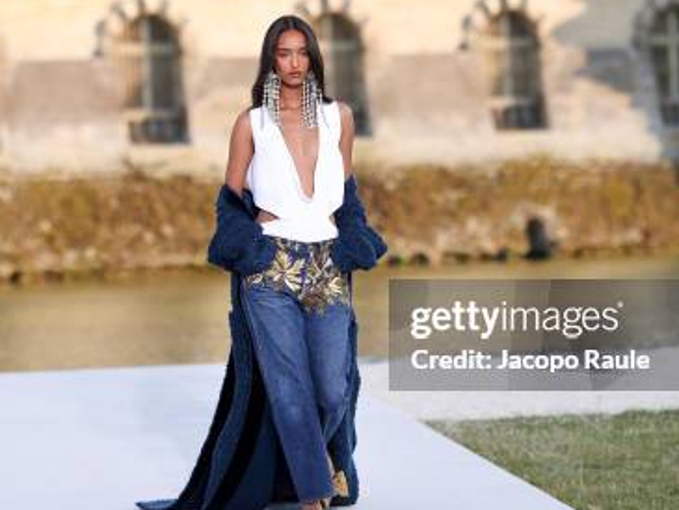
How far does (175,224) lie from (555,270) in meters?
5.59

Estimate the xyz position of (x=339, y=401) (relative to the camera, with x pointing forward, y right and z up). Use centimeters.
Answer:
(1634, 0, -61)

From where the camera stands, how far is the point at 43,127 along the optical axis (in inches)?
2053

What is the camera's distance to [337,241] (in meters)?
16.5

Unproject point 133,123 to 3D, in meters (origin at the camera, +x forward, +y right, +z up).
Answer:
(53.83, -2.86, 1.82)

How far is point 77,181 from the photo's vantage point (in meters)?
51.9

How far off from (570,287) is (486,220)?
35.6 feet

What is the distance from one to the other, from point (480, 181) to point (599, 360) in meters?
26.9

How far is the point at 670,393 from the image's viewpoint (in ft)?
83.9

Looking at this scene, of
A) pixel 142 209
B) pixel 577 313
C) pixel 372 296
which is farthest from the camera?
pixel 142 209

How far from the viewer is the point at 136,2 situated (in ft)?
175

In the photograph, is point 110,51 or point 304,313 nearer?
point 304,313

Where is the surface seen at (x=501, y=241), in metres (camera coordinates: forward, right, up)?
(54.59, 2.27, 0.20)

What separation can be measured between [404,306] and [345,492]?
2644cm

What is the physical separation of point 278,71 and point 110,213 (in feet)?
116

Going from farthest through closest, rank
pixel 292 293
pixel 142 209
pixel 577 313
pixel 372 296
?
pixel 142 209, pixel 372 296, pixel 577 313, pixel 292 293

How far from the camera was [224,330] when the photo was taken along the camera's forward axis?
36757 mm

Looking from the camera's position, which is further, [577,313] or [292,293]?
[577,313]

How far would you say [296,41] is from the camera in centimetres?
1642

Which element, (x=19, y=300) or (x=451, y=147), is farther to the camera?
(x=451, y=147)

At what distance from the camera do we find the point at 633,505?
1823 cm

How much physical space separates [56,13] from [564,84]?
7.95 metres

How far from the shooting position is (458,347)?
107ft
